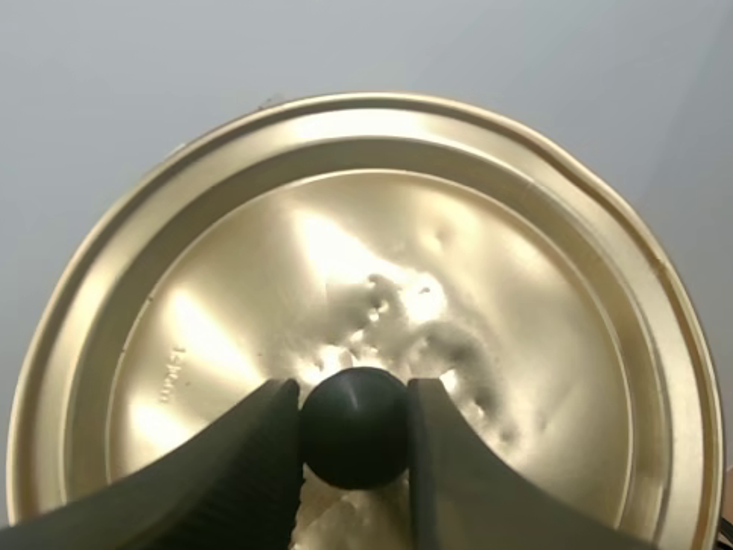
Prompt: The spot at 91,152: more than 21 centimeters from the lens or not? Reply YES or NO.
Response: YES

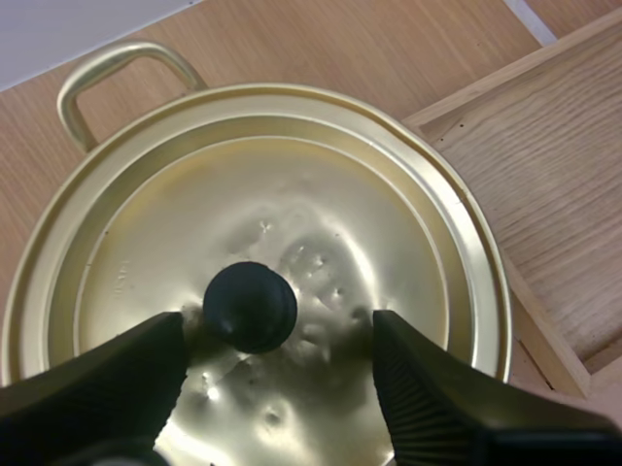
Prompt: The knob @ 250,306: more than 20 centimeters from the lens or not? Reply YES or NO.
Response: NO

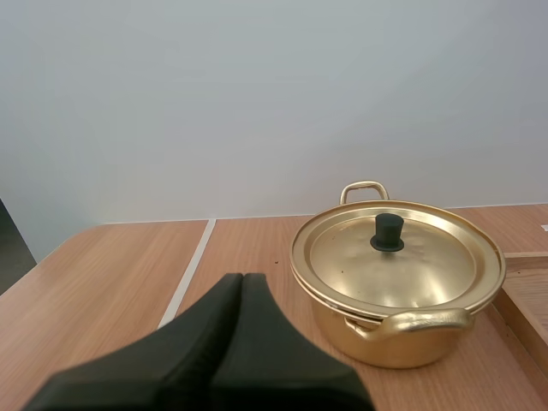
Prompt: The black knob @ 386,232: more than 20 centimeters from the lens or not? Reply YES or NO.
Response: YES

